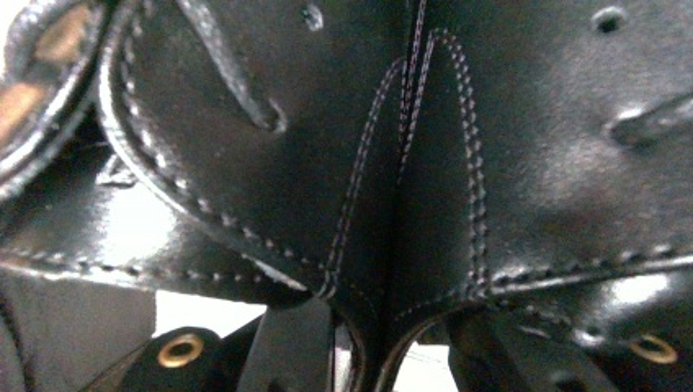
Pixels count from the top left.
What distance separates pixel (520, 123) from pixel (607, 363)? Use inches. I get 1.6 inches.
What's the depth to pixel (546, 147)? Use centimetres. 6.1 centimetres, roughly.
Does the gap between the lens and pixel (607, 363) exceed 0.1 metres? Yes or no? no
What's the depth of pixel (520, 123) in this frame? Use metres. About 0.065 metres.
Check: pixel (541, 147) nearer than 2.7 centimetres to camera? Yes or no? no
